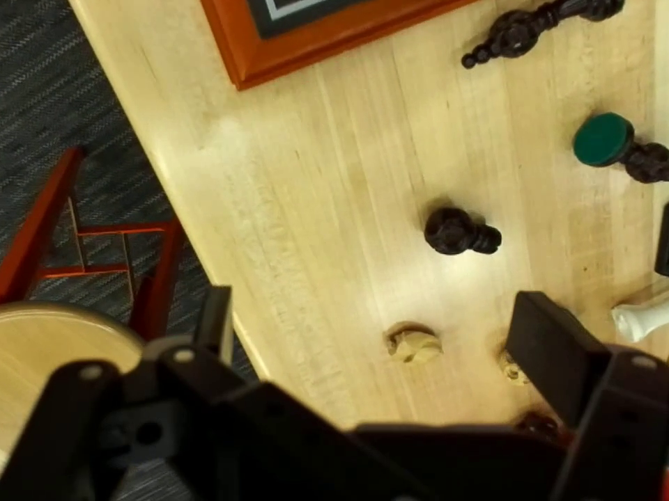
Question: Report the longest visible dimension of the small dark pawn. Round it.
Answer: 0.04 metres

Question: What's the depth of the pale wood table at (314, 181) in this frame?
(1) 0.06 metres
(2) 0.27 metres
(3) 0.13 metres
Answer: 2

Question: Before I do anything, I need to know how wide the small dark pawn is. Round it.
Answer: 0.02 metres

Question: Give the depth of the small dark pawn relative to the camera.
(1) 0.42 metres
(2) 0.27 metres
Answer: 2

